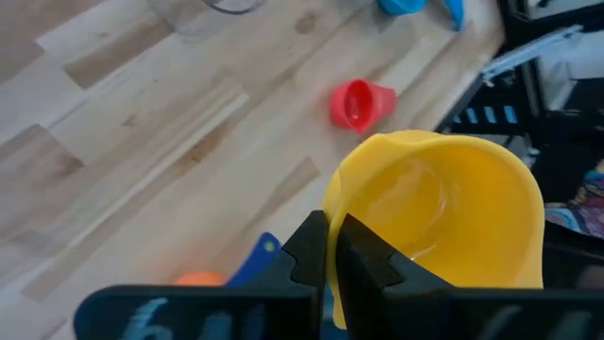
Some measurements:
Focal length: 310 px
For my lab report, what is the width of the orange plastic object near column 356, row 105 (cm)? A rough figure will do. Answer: Just about 6 cm.
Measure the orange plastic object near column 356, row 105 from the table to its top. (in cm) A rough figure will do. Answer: Its top is 4 cm up.
